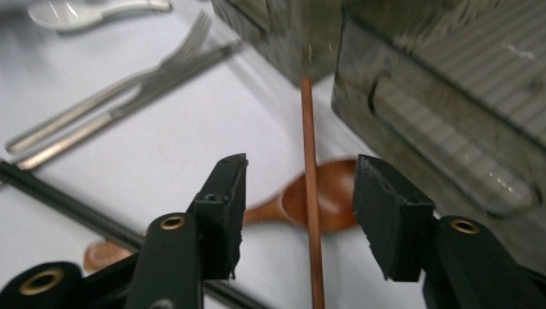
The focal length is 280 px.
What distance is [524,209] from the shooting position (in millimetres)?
110

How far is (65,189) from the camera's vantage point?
7.60 inches

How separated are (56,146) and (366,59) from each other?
0.225 meters

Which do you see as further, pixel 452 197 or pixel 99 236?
pixel 99 236

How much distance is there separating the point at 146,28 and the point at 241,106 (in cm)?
15.7

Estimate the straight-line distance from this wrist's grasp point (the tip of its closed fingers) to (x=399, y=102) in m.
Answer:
0.067

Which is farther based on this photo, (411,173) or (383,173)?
(411,173)

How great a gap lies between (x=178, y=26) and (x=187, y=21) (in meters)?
0.011

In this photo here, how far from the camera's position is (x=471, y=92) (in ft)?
0.651

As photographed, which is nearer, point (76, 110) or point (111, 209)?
point (111, 209)

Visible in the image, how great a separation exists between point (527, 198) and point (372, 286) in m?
0.078

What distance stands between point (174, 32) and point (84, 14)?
0.107 metres

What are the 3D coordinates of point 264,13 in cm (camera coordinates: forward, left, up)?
(19.7, 0.6, 9.9)

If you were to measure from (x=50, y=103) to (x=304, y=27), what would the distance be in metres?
0.226

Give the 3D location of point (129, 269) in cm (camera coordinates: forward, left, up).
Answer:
(6.4, 3.3, -2.7)

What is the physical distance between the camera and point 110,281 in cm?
6.2

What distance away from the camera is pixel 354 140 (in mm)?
190

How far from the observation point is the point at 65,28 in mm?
281

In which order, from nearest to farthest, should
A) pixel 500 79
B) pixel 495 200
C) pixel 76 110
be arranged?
pixel 495 200, pixel 500 79, pixel 76 110

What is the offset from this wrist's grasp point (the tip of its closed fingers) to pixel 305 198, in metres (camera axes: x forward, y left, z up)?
(0.050, -0.010, -0.019)

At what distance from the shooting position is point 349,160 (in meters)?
0.167

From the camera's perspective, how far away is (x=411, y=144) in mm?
146

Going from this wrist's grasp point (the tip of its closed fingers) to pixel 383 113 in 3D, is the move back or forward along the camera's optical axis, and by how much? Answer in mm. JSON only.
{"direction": "forward", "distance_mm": 40}

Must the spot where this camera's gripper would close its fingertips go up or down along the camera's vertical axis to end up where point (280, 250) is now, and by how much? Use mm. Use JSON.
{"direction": "down", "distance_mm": 47}

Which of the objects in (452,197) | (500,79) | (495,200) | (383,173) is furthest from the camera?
(500,79)

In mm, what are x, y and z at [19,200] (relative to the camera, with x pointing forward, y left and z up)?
(193, 175, -32)

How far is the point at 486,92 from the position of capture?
198 mm
